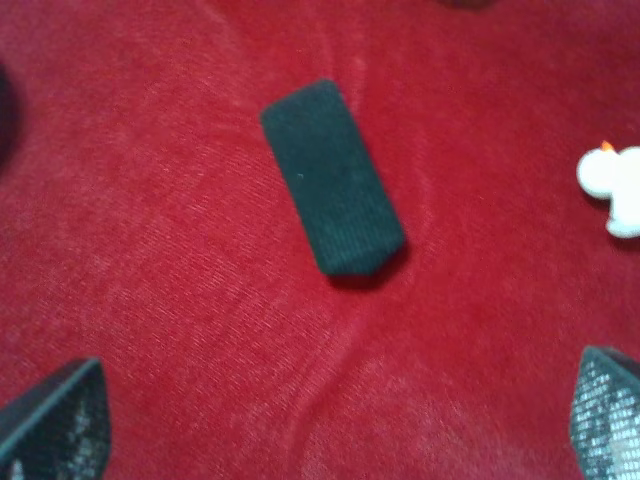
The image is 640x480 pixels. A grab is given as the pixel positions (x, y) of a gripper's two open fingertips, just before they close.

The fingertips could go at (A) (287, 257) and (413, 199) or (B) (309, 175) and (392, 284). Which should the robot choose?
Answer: A

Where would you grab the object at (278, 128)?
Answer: [[277, 209], [388, 162]]

